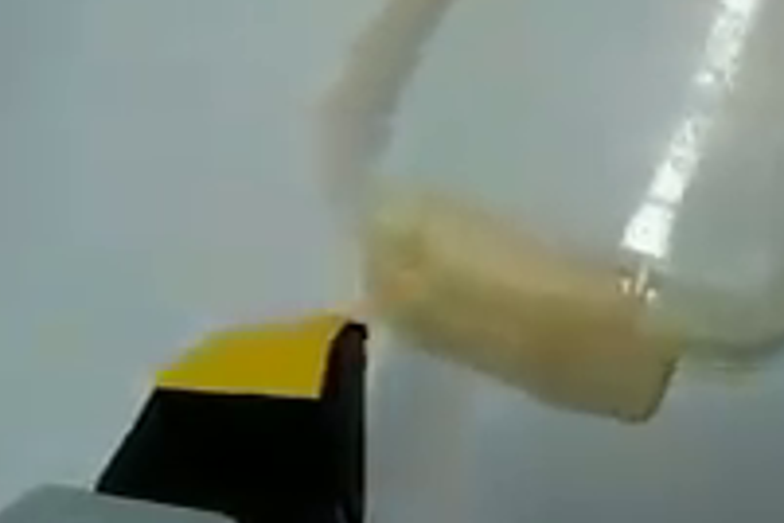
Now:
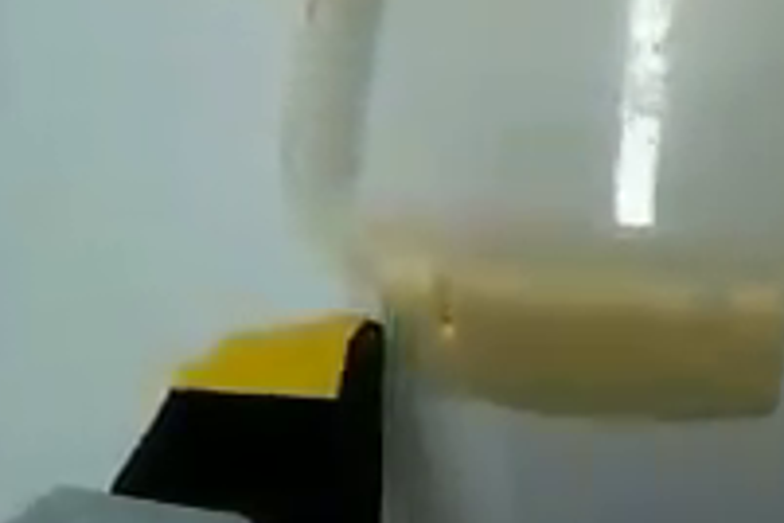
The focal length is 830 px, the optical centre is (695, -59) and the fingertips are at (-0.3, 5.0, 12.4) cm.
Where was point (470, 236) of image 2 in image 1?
[460, 208]
